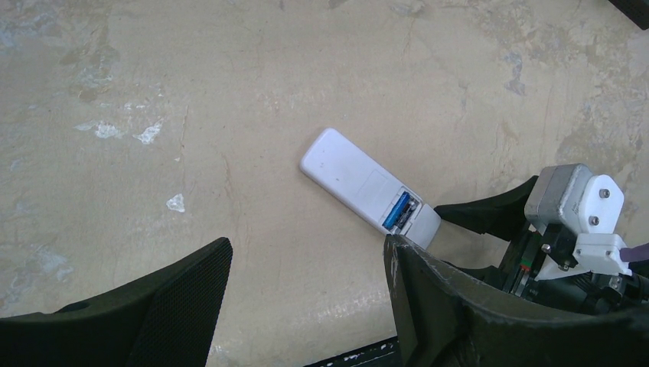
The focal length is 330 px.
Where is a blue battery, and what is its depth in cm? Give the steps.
Pixel: (404, 199)
Opposite edges: (385, 228), (408, 192)
Size in pixels = sqrt((408 - 385)^2 + (228 - 192)^2) = 43 px
Actual size ≈ 4.4 cm
Distance = focal length * actual size / size in pixels = 330 * 4.4 / 43 = 33.8 cm
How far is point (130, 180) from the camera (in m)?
0.299
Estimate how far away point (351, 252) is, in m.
0.340
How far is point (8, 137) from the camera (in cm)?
28.0
